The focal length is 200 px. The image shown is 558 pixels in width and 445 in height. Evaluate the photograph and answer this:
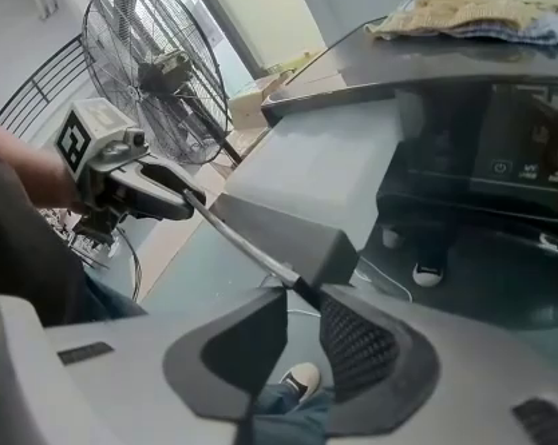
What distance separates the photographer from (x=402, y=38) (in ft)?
0.54

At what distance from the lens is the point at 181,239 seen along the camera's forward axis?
1998 millimetres

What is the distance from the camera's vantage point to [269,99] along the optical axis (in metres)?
0.26

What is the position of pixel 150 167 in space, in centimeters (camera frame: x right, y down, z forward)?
(-17.5, -6.8, 24.6)

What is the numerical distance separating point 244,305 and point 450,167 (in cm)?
19.7

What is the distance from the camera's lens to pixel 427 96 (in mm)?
108

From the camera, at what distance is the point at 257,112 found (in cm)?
122.5

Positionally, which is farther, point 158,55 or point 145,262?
point 145,262

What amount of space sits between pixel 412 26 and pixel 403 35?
1.77 inches

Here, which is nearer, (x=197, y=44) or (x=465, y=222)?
(x=465, y=222)

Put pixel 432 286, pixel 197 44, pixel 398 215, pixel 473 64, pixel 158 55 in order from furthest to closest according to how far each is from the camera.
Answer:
pixel 197 44 → pixel 158 55 → pixel 432 286 → pixel 398 215 → pixel 473 64

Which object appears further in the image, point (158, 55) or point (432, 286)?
point (158, 55)

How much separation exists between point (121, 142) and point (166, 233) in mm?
2327

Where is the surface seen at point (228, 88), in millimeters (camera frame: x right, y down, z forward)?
(-619, -1493, 1969)

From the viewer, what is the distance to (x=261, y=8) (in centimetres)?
93.6

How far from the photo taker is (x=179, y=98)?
0.68 metres

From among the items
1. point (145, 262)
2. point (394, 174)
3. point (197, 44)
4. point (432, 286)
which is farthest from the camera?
point (145, 262)

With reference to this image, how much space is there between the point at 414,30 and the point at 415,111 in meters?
0.14

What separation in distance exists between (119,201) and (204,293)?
136.5cm

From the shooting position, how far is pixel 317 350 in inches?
32.85

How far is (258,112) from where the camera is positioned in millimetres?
1214

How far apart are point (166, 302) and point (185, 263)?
0.37 metres

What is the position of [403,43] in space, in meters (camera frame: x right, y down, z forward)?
(0.147, -0.212, 0.155)
